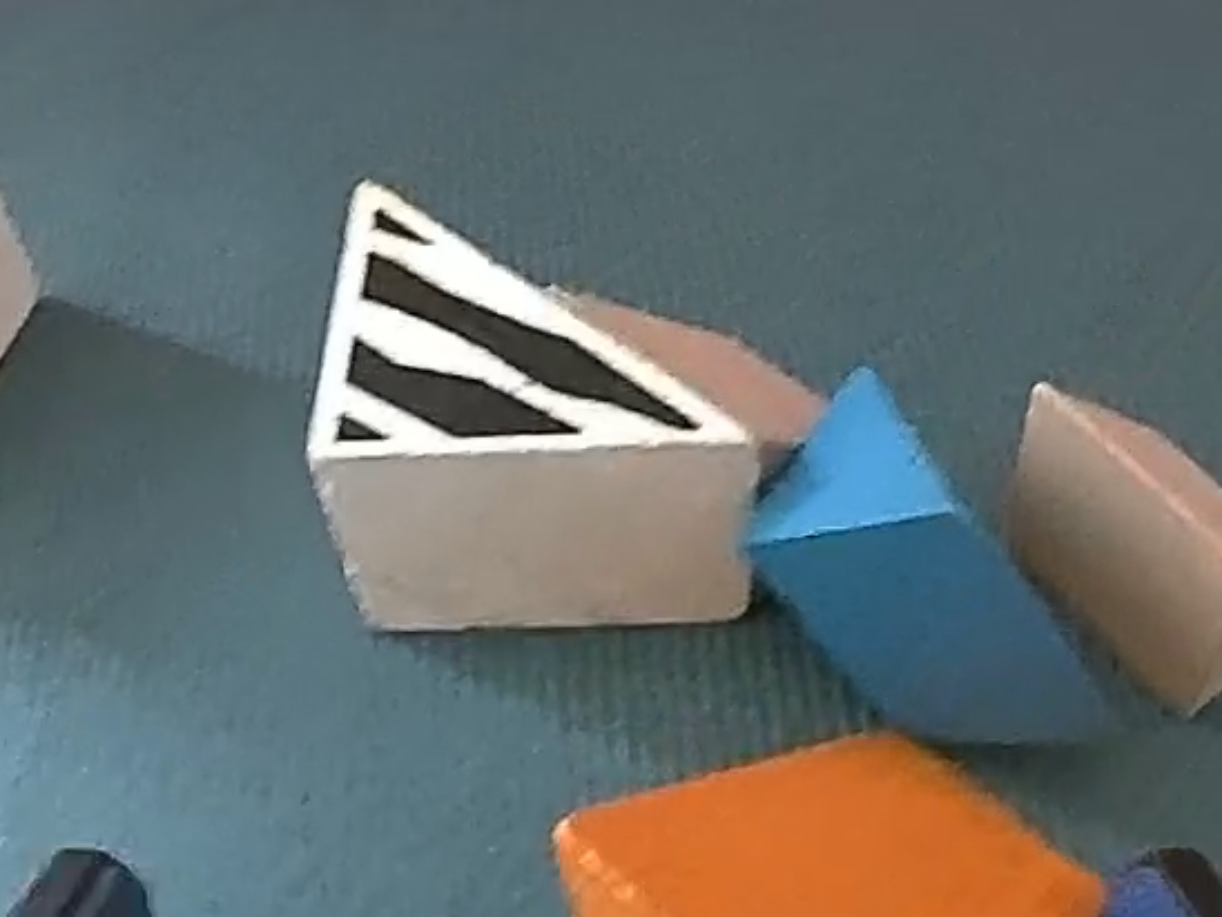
<question>From the camera's view, does putting your hand on the left side of the tan wedge and pushing move the tan wedge toward the blue block @ column 913, row 570?</question>
<answer>no</answer>
<question>Measuring horizontal pixel position from the image's left edge, is the blue block @ column 913, row 570 nearer to that edge than the tan wedge?</question>
<answer>yes</answer>
